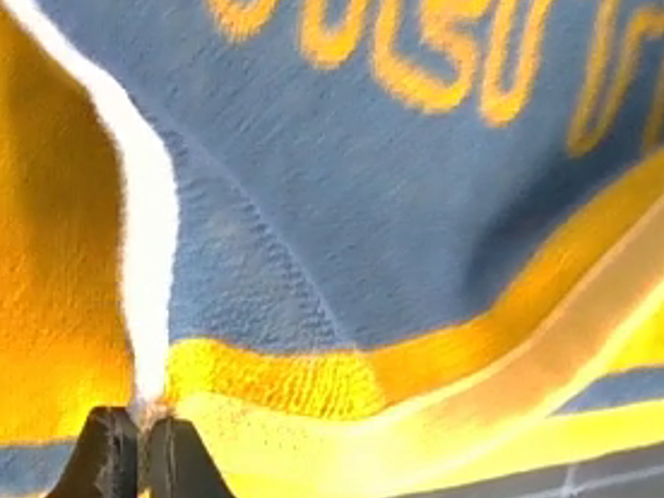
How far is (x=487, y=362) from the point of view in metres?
0.22

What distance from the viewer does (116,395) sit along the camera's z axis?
17.4 centimetres

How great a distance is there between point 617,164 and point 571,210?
0.057 ft

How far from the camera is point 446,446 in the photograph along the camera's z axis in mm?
214

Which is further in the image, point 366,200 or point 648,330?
point 648,330

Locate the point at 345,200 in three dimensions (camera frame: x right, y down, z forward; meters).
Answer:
(0.002, -0.009, 0.194)

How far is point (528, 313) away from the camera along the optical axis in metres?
0.23

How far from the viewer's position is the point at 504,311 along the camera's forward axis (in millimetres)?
226

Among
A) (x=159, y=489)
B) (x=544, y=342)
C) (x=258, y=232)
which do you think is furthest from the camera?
(x=544, y=342)

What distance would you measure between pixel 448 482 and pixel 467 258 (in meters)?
0.07

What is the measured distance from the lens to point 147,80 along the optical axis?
0.16m

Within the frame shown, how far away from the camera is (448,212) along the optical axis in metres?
0.21

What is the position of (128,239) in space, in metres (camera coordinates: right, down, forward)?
(-0.036, -0.002, 0.167)

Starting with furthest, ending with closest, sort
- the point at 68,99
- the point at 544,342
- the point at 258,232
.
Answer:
the point at 544,342 > the point at 258,232 > the point at 68,99

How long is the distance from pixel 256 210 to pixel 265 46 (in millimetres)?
30

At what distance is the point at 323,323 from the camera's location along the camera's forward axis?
197mm

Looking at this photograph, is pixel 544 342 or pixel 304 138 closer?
pixel 304 138

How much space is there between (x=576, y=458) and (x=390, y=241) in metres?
0.11

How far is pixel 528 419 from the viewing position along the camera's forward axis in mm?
221

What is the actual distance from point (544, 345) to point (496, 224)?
2.9 centimetres

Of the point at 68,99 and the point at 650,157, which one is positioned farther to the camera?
the point at 650,157

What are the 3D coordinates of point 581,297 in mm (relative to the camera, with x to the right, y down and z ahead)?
(54, 11, 221)

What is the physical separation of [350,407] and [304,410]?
1.2 centimetres
